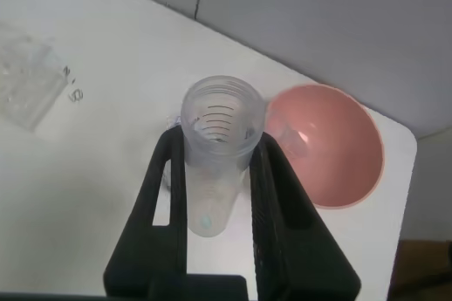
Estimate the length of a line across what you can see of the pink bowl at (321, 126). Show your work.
True size ≈ 14.4 cm
Edge pixels: (295, 87), (365, 197)
Apparent size = √((365 − 295)² + (197 − 87)²) = 130 px
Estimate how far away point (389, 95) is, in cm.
39.6
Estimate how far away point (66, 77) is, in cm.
37.6
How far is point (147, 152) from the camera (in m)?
0.36
